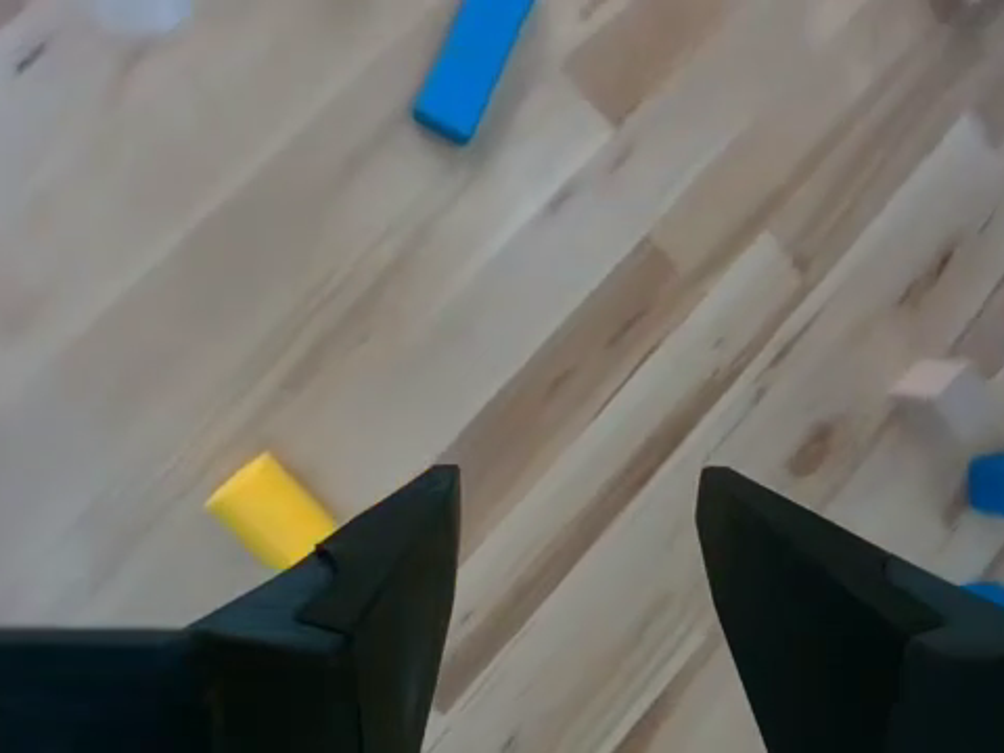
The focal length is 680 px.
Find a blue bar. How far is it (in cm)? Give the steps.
Pixel: (473, 61)
Edges: (440, 48), (501, 75)
Size in pixels = √((501 - 440)² + (75 - 48)²) = 67 px
Physical size ≈ 2.6 cm
Distance = focal length × physical size / size in pixels = 680 × 2.6 / 67 = 26.4 cm
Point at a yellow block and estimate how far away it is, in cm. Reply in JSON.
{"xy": [275, 509], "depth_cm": 25.8}
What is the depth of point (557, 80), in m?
0.301
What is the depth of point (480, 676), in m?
0.320
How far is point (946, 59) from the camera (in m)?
0.368
